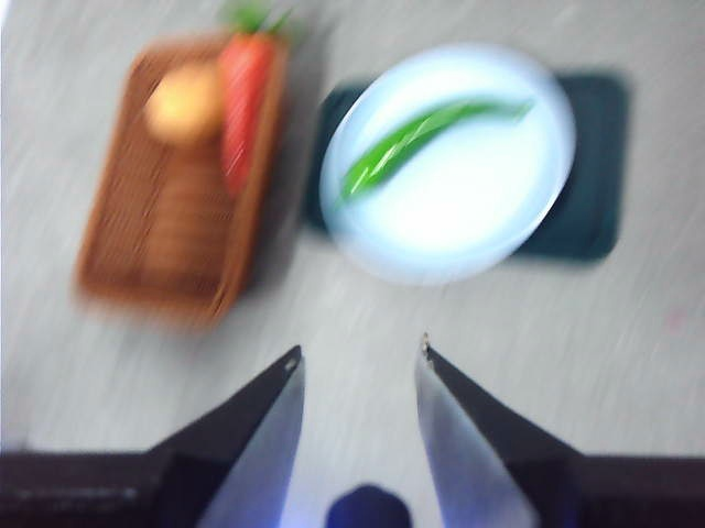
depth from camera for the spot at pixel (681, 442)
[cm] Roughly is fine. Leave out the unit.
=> 32
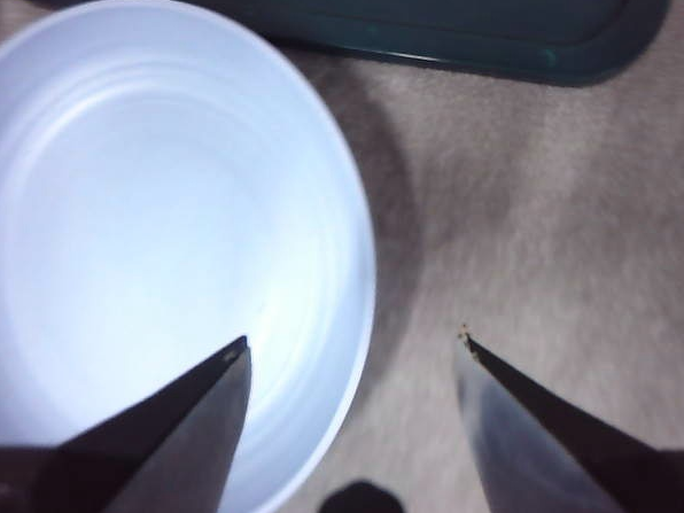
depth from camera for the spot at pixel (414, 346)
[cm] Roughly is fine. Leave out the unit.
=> 19
